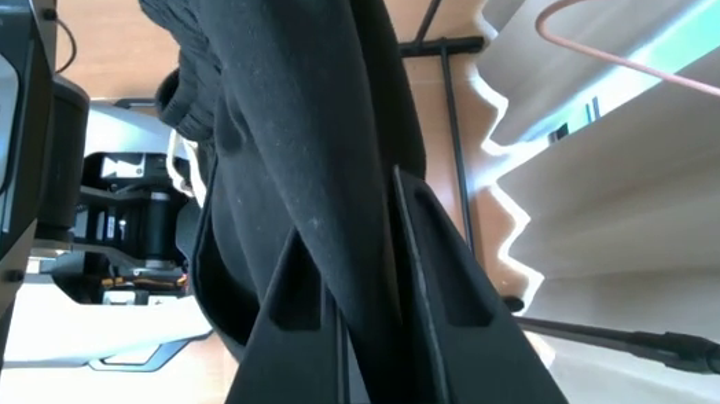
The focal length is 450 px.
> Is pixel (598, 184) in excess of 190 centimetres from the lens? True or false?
False
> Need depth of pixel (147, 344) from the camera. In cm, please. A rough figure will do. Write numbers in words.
Eighty-eight centimetres
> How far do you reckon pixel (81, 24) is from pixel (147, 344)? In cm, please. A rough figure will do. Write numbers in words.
Ninety-four centimetres
